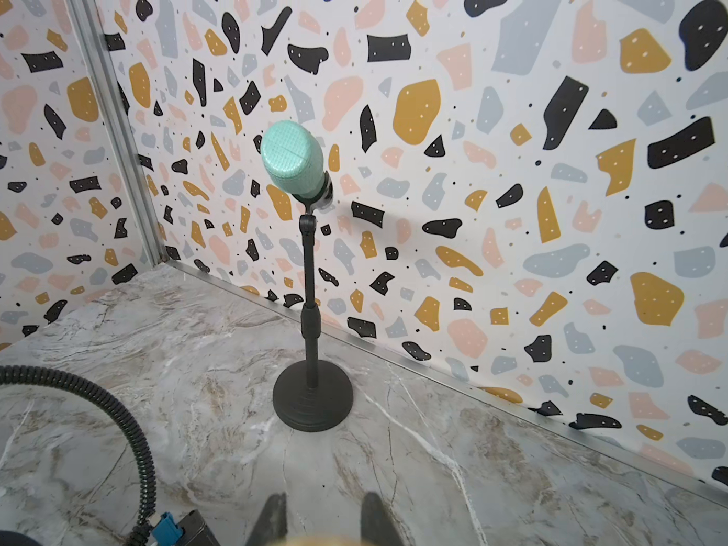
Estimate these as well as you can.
Lining my fingers up with the mint-green microphone seen at (312,391) takes a sideways move of 0.8 inches to the left.
Counting only the direction the gripper points, the mint-green microphone seen at (312,391) is ahead of the jaw tips by 13.0 inches.
